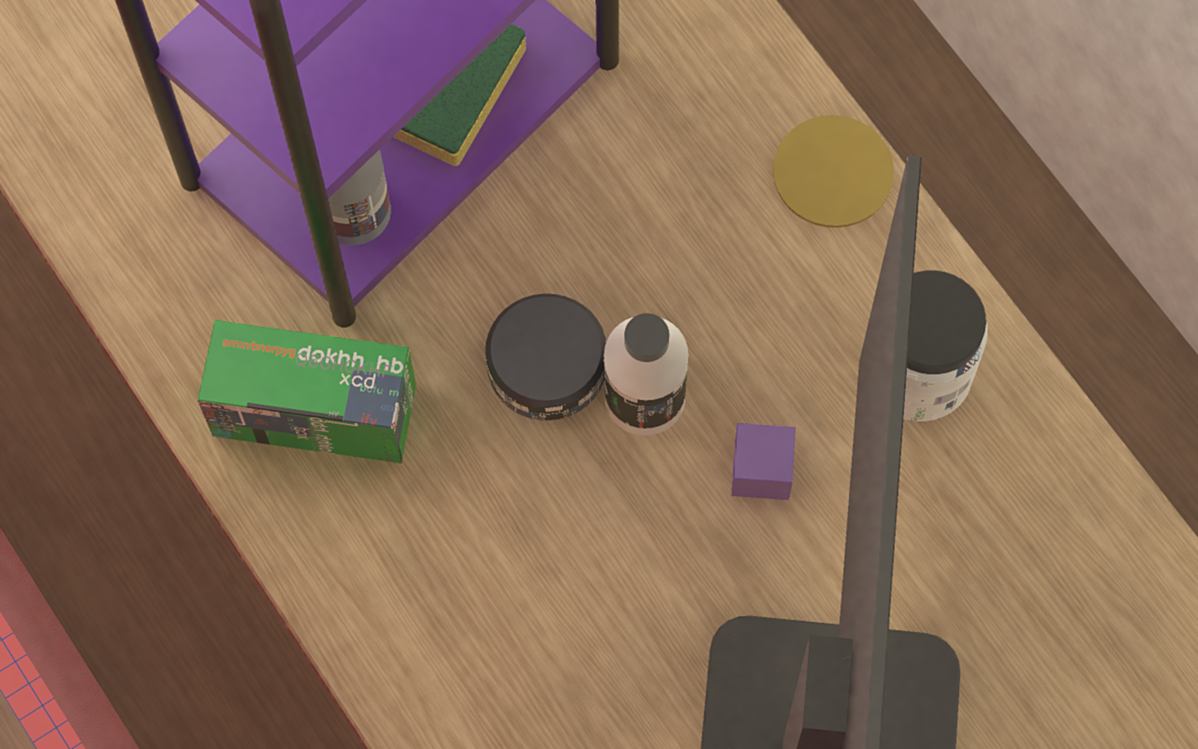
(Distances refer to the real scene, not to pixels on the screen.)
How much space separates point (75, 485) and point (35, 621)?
2.452 feet

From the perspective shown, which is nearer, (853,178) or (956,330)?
(956,330)

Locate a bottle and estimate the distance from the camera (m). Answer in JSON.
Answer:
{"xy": [645, 374], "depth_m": 1.863}

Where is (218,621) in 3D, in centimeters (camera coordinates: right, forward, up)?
(-34.7, 254.6, -22.5)

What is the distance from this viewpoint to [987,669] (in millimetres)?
1895

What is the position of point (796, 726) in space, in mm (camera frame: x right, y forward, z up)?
(119, 1686, -212)

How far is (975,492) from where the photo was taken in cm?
193.8

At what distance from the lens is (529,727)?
1.883 meters

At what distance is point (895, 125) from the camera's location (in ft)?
8.901

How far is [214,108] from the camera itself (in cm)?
181.4

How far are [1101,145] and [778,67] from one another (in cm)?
60.2

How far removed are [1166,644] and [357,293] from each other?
2.007 ft

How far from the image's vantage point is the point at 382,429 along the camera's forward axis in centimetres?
188.1

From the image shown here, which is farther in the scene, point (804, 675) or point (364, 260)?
point (364, 260)

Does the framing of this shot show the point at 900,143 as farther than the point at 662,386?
Yes

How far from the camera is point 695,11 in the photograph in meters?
2.067

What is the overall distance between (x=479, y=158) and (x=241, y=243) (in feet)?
0.597

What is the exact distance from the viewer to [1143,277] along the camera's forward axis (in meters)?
2.642

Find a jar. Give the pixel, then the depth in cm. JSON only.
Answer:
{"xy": [942, 345], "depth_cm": 186.3}
